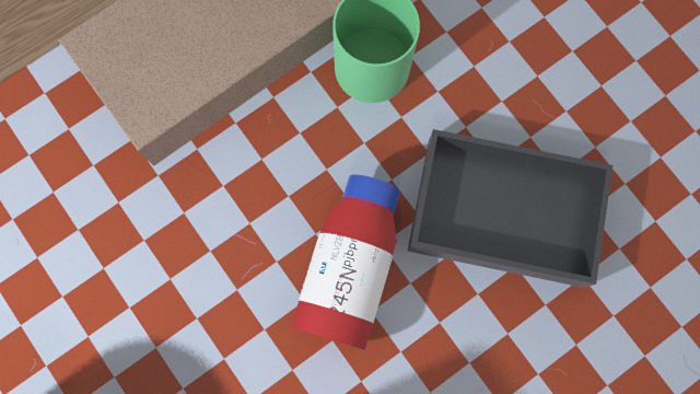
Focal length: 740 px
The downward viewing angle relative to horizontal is 79°.
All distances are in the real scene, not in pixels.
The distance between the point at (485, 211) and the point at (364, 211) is 8.0 centimetres.
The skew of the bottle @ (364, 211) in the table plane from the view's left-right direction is 73°.
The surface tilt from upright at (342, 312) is 79°.
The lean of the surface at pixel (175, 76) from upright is 90°.
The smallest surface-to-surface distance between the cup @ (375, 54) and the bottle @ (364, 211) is 5.2 centimetres.
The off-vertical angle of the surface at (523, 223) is 90°.
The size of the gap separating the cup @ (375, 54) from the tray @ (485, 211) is 3.4 centimetres.
